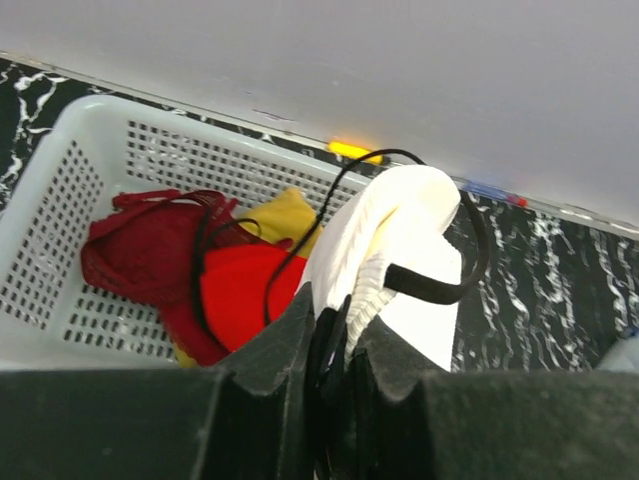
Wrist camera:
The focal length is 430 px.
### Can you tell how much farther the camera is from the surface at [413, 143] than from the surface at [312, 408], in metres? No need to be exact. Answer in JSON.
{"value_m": 0.54}

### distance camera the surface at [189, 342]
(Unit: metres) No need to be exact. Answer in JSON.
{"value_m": 0.42}

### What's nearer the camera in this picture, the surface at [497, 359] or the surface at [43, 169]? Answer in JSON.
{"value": "surface at [43, 169]"}

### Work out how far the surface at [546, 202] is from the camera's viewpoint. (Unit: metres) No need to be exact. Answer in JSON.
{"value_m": 0.73}

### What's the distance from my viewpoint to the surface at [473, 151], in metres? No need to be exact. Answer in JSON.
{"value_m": 0.64}

